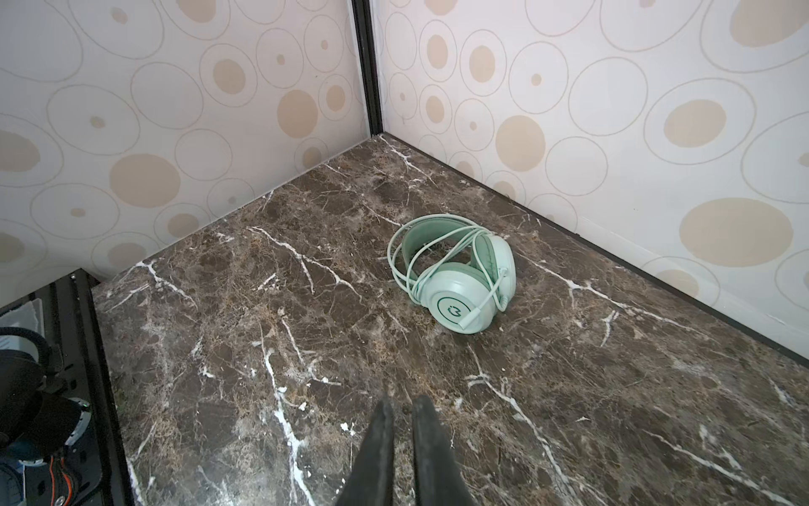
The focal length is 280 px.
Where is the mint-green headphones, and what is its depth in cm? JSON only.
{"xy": [464, 292], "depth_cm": 36.1}
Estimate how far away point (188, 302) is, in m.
0.487
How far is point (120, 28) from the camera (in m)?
0.438
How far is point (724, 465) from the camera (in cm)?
31.5
